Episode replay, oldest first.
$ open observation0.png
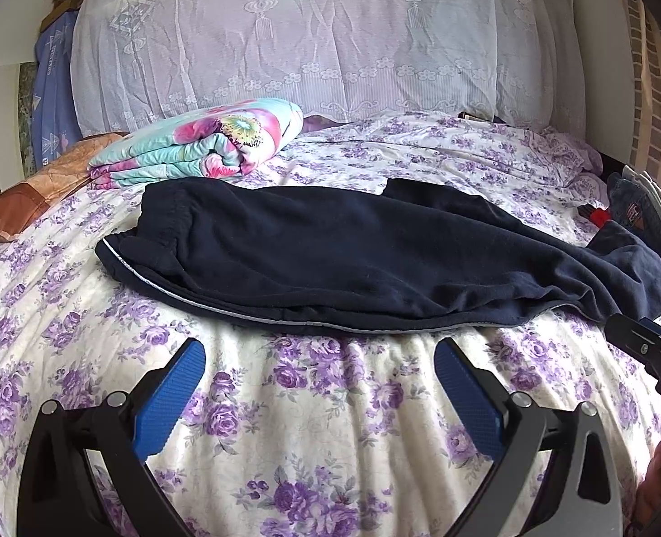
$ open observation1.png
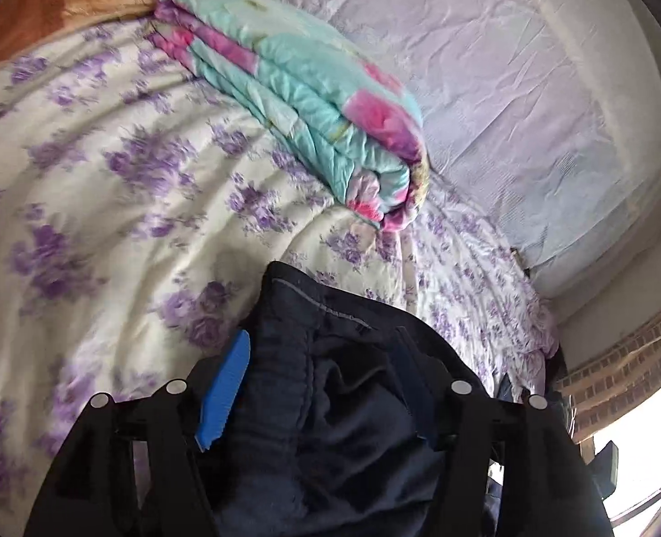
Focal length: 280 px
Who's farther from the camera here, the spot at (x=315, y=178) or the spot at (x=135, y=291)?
The spot at (x=315, y=178).
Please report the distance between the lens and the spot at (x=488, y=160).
Approx. 0.608 meters.
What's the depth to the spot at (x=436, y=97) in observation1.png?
Approx. 0.539 meters.
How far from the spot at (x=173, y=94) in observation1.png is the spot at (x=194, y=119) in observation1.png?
Approx. 0.040 meters.
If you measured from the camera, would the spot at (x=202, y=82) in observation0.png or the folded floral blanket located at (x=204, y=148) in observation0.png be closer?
The folded floral blanket located at (x=204, y=148) in observation0.png.
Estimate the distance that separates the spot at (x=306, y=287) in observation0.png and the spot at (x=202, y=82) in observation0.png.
Approx. 0.831 meters.
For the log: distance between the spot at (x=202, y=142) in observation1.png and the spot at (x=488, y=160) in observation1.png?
Approx. 0.692 meters.
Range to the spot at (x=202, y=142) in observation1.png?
Approx. 0.189 meters.
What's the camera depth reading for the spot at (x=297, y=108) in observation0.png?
Approx. 0.697 meters.
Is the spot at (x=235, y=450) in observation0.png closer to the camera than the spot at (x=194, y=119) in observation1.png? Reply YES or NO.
YES.
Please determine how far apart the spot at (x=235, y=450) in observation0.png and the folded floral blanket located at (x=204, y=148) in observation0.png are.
Approx. 0.450 meters.
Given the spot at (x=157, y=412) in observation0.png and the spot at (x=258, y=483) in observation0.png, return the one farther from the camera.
The spot at (x=258, y=483) in observation0.png.
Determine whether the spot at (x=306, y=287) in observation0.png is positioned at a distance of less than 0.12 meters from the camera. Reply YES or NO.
NO.
